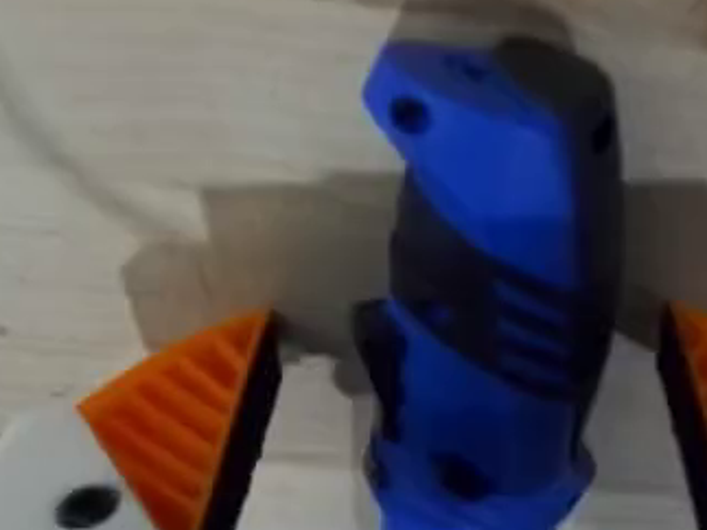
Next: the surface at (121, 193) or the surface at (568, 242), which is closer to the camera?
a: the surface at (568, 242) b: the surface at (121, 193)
a: the surface at (568, 242)
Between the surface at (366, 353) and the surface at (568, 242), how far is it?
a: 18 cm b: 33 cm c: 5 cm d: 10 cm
c: 5 cm
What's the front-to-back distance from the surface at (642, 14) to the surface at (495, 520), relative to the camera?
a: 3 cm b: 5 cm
a: 3 cm
